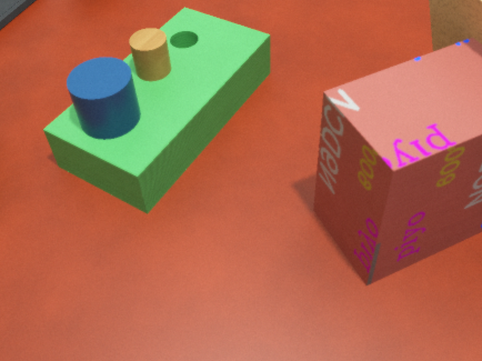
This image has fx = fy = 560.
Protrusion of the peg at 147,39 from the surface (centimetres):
2.0 centimetres
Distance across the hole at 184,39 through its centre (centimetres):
1.6 centimetres
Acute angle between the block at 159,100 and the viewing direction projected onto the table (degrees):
35°
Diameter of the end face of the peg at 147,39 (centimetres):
1.9 centimetres
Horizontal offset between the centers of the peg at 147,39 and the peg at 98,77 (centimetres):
3.9 centimetres
